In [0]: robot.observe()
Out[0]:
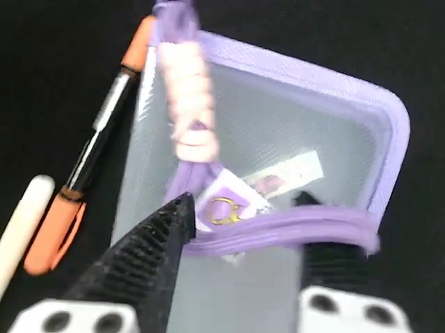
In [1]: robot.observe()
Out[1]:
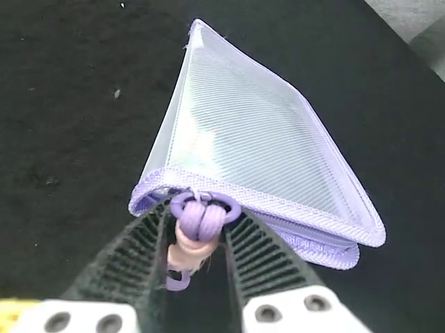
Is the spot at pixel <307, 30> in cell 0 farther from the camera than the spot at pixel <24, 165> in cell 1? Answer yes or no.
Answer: no
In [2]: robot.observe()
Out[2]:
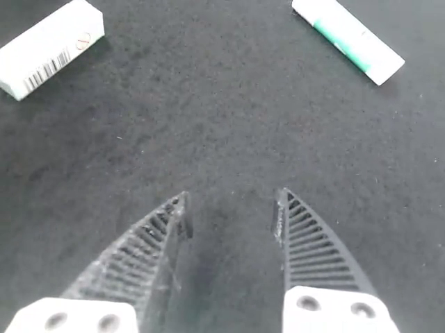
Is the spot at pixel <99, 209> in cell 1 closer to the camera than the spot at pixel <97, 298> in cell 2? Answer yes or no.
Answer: no
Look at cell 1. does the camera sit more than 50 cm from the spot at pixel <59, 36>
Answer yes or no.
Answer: no
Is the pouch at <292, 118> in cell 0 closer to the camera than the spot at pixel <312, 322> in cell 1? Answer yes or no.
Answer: no
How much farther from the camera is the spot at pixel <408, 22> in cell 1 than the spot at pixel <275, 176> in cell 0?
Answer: 22.4 cm
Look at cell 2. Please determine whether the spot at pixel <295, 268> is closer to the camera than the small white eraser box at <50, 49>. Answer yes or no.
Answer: yes
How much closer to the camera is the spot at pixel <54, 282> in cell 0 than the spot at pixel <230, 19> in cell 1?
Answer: 17.9 cm
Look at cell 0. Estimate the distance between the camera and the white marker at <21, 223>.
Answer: 14.9 cm
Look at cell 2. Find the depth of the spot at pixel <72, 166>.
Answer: 14.5 cm
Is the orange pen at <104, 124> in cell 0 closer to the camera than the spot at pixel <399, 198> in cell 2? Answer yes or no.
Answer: yes
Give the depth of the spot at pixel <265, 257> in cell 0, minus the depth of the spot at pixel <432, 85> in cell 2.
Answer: -4.5 cm
